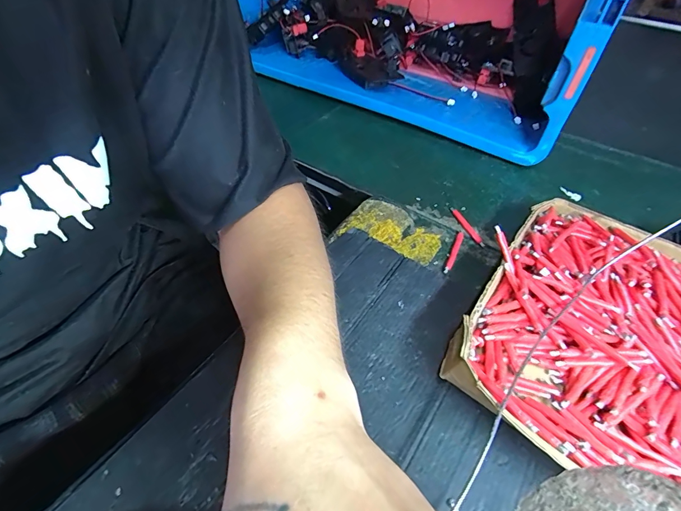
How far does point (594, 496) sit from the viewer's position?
13.5 centimetres

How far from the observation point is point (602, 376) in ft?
0.83

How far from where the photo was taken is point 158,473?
0.735 ft

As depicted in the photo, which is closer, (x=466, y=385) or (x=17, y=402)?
(x=466, y=385)

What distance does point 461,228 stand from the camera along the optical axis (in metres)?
0.38

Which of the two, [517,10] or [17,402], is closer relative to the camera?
[17,402]

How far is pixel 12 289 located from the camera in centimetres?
25.1

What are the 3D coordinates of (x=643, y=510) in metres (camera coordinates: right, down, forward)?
(0.086, 0.072, 0.110)

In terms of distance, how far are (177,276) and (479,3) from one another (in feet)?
2.19

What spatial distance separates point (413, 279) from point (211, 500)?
0.21 metres

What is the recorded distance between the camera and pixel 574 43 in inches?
14.29

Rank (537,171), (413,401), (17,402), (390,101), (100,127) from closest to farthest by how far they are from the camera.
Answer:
(100,127) → (413,401) → (17,402) → (537,171) → (390,101)

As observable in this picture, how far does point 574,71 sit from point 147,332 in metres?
0.49

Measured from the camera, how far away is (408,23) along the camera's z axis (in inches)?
25.69

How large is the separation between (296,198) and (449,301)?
5.98 inches

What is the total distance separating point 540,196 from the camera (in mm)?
418

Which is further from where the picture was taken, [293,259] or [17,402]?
[17,402]

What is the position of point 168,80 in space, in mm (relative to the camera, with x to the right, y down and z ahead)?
(-98, -99, 206)

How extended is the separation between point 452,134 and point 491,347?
0.31 m

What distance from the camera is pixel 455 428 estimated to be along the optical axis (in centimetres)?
25.0

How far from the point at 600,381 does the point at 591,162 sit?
339mm

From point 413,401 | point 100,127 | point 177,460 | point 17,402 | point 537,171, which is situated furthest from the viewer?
point 537,171

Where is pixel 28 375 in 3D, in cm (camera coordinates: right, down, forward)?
(-24.5, 9.4, 29.3)
